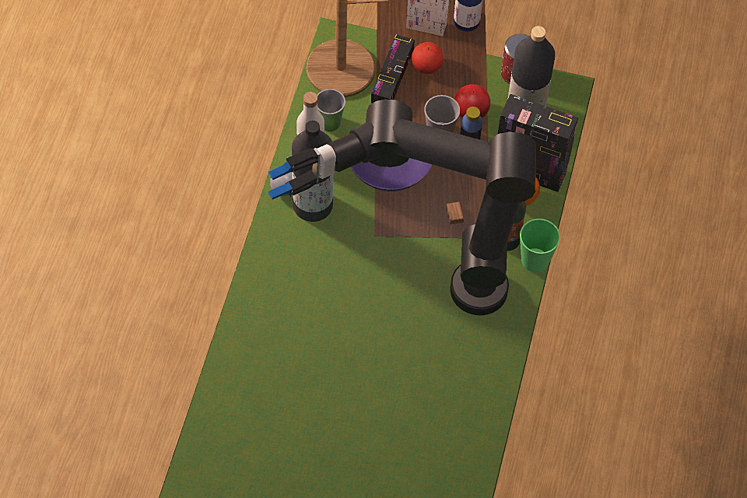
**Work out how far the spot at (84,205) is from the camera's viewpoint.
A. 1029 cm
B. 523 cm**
B

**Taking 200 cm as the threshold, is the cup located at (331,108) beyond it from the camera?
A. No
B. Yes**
B

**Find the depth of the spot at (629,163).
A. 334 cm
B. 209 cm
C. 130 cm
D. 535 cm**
D

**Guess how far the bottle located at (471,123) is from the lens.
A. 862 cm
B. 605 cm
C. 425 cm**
C

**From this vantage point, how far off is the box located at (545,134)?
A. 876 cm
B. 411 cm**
B

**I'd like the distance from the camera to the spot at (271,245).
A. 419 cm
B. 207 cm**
A

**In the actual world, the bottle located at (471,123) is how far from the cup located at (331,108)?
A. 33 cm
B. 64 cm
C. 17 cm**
A

